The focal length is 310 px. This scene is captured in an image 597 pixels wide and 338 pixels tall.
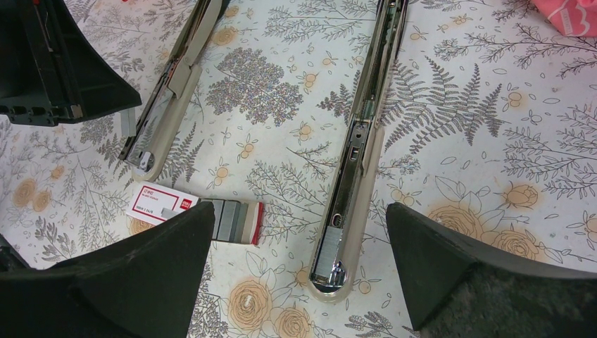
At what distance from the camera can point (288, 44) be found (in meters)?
0.338

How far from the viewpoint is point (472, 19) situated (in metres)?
0.280

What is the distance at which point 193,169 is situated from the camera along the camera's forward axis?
320mm

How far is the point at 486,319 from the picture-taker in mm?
70

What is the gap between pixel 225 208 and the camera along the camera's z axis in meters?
0.283

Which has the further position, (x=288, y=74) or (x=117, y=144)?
(x=117, y=144)

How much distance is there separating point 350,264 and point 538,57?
0.230m

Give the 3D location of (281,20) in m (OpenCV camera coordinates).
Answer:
(-0.023, -0.178, 0.355)

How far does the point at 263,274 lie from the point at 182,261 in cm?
15.8

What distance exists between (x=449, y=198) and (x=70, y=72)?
297 mm

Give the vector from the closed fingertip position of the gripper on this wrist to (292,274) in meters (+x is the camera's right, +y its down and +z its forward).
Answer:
(-0.007, 0.066, 0.103)

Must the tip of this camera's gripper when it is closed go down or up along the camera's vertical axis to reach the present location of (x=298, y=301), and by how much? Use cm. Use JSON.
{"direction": "down", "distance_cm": 8.5}

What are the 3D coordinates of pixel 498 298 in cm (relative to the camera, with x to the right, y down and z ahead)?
(4.3, 2.8, 6.6)

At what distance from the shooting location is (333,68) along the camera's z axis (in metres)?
0.309

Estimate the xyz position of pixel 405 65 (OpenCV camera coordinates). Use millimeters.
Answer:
(98, -100, 285)

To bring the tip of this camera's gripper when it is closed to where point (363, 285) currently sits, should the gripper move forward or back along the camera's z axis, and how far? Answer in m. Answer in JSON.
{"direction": "forward", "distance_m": 0.083}

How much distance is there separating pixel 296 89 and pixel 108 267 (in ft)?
0.881

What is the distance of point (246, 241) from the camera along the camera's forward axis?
0.265m

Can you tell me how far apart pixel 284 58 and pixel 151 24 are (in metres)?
0.236

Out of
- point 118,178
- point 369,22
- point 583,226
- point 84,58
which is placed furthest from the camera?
point 118,178

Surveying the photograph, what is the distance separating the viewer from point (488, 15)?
0.907ft

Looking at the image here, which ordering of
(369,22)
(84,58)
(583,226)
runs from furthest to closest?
(369,22) → (84,58) → (583,226)

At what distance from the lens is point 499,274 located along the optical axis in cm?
6.5

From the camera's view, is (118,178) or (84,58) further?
(118,178)

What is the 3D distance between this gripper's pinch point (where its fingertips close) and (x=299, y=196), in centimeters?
12.4

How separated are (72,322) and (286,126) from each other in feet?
0.840

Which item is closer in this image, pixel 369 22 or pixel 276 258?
pixel 276 258
